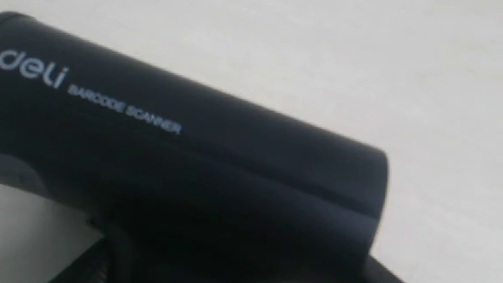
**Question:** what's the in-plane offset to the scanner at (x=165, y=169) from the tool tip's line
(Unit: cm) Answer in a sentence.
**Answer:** Aiming the tool tip at the scanner at (x=165, y=169) without moving forward requires 1.2 cm to the left and 3.7 cm up.

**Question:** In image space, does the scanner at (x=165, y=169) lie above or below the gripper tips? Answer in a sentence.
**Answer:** In the camera image, the scanner at (x=165, y=169) is above the gripper tips.

